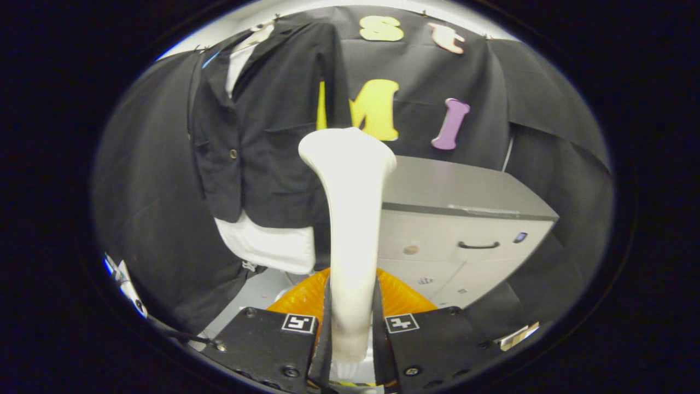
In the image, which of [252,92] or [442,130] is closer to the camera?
[252,92]

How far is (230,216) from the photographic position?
0.362 metres

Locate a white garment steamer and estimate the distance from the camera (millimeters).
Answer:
[350, 219], 124 millimeters

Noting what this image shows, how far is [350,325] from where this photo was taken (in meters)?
0.087

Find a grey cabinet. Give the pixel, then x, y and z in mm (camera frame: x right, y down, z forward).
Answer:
[459,219], at (174, 37, 255)

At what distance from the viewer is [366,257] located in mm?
116

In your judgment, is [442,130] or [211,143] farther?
[442,130]

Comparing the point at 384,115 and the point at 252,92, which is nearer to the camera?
the point at 252,92

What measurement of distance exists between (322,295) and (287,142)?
0.291 m

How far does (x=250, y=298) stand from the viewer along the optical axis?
970 millimetres

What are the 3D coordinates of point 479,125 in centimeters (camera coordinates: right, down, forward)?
(58.2, -40.2, 59.3)

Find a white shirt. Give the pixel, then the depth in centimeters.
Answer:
(268, 246), 37.8 centimeters

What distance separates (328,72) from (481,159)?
79.9cm

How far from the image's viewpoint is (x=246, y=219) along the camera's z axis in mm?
365

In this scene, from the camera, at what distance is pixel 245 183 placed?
1.082ft

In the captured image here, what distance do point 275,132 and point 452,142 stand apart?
729mm

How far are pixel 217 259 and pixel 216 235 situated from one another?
0.759ft

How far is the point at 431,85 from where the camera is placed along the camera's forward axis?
0.520m

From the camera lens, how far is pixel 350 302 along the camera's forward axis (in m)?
0.096

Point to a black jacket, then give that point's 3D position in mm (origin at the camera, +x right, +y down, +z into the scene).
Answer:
(256, 137), at (-196, -144, 291)

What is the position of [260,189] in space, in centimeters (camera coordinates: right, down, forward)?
(-19.4, -2.4, 32.3)
